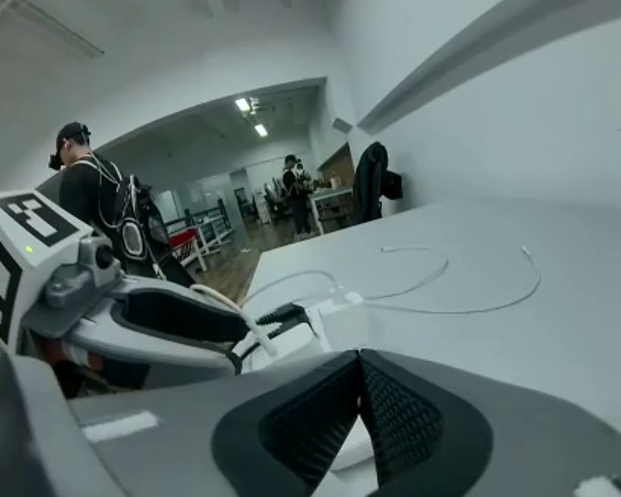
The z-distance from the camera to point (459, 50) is 735 mm.
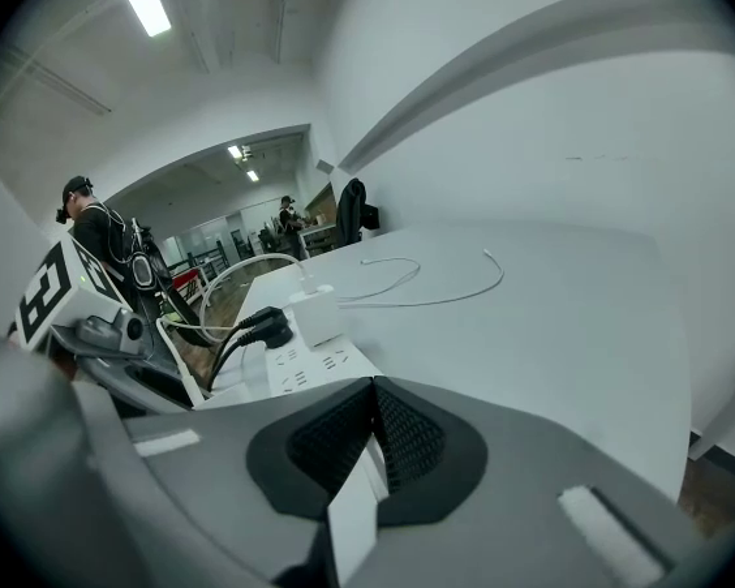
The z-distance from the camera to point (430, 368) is 183 mm.
